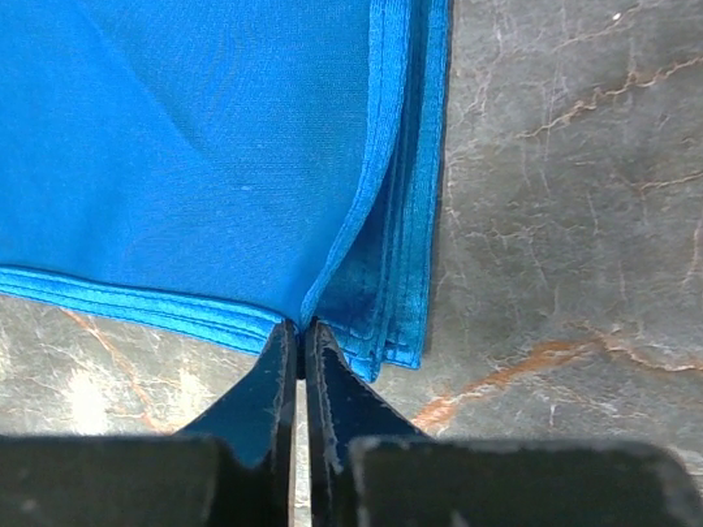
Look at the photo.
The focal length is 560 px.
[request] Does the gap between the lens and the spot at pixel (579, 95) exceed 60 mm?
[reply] Yes.
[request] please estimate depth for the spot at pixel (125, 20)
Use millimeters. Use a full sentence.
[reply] The spot at pixel (125, 20) is at a depth of 155 mm.
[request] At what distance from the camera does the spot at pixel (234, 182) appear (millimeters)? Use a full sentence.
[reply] The picture puts the spot at pixel (234, 182) at a depth of 162 mm.
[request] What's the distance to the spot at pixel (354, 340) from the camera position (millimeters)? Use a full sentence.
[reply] Looking through the camera, the spot at pixel (354, 340) is about 162 mm away.
